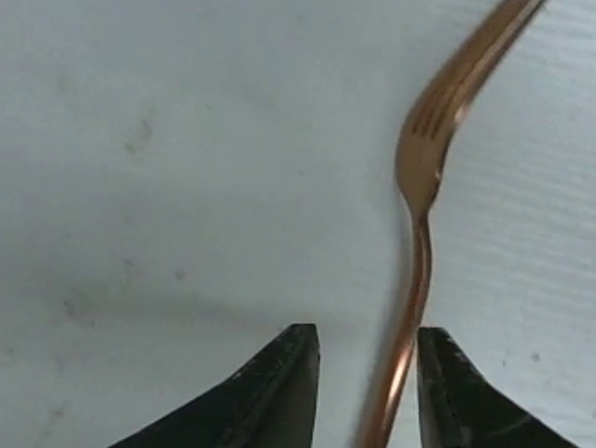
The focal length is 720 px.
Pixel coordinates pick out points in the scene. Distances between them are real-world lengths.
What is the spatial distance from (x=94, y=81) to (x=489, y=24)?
0.334 feet

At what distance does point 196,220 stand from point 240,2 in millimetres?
57

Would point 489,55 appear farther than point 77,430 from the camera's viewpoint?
No

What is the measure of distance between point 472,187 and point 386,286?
35 millimetres

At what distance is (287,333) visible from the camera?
0.452 feet

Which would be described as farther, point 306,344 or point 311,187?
point 311,187

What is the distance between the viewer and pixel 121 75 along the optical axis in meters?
0.192

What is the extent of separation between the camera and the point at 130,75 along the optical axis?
19.2 centimetres

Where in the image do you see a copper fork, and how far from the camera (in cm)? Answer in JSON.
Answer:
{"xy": [426, 160], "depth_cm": 18.3}

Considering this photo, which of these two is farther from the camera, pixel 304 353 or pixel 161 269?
pixel 161 269

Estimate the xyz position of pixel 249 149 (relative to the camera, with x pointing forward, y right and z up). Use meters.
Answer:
(0.191, -0.012, 0.019)

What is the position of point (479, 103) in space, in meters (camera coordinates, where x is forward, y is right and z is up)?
(0.184, 0.048, 0.032)

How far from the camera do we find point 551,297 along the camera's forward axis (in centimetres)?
18.9

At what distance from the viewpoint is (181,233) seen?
0.196 meters

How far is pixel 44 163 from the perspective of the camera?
0.647 feet

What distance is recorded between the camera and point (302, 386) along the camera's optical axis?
13.3 centimetres

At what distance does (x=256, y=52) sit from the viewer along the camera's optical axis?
18.8 cm

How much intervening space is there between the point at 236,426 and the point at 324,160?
109 millimetres
